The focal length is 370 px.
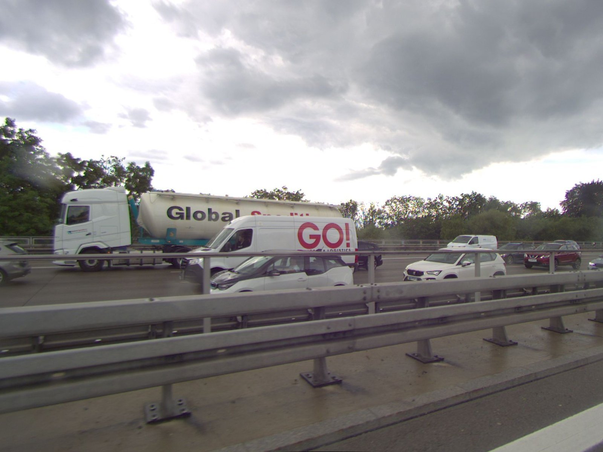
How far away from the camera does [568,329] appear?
5045mm

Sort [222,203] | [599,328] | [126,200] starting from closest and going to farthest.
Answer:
[599,328], [126,200], [222,203]

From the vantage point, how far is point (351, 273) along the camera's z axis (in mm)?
10176

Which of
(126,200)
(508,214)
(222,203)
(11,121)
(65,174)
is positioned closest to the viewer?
(126,200)

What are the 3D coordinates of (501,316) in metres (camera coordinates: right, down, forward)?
(2.32, 1.01, 4.15)

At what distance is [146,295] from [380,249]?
8323 mm

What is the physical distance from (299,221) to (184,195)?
844 centimetres

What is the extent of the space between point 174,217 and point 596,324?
1794cm

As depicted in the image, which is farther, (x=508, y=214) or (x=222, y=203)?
(x=508, y=214)

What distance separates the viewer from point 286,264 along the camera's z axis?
952cm

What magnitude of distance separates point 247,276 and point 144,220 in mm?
12991

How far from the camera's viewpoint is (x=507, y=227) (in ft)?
228

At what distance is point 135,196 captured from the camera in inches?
770

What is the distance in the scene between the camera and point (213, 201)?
20.5 meters

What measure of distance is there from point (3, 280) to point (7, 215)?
18.5m

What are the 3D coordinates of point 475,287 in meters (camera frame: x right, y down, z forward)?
(2.07, 0.70, 4.26)

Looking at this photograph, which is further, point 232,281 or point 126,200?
point 126,200

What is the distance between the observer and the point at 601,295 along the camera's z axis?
5.33 m

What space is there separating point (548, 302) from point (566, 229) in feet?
271

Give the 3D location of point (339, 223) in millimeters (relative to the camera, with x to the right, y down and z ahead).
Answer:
(1569, -109, 15120)

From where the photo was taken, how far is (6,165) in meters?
29.6

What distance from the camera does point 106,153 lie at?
37066mm
